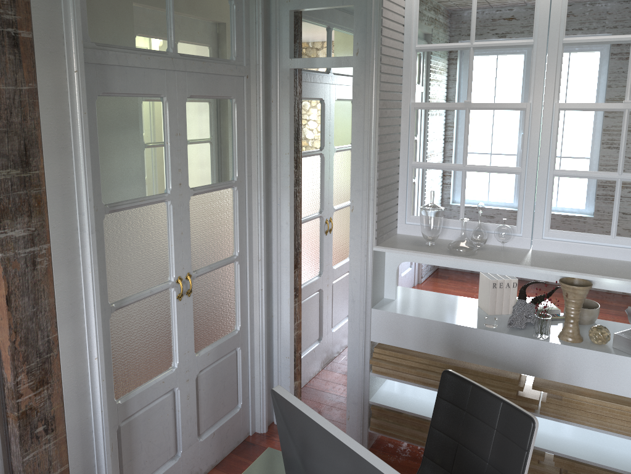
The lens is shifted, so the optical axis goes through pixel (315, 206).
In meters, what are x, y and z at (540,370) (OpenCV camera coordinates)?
(1.07, 0.78, 2.59)

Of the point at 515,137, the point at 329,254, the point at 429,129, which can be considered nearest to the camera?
the point at 515,137

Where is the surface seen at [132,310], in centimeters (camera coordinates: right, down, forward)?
(-79, 45, 235)

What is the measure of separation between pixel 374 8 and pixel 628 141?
137cm

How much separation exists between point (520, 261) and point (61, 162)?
204cm

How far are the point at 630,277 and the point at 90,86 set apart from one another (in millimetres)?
2365

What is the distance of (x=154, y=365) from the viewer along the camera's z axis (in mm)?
2502

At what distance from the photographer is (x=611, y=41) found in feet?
8.36

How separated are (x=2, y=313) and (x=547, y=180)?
246 centimetres

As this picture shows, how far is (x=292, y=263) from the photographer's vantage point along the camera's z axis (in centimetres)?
319

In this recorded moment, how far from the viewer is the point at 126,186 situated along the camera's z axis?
89.0 inches

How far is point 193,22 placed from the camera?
2.53 m

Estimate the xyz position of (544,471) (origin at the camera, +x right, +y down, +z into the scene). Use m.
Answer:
(1.12, 1.29, 2.66)

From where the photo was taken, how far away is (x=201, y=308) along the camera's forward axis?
2.77m

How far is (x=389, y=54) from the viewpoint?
281cm

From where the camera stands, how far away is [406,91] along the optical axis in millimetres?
3018

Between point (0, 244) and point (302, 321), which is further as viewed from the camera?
point (302, 321)

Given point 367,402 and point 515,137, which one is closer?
point 515,137

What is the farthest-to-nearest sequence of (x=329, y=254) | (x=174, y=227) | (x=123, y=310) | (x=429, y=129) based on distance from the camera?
(x=329, y=254), (x=429, y=129), (x=174, y=227), (x=123, y=310)

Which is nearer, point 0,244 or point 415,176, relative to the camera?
point 0,244

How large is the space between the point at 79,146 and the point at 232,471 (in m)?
1.95

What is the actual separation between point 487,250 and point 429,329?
1.66 ft

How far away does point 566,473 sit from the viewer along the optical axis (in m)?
2.62
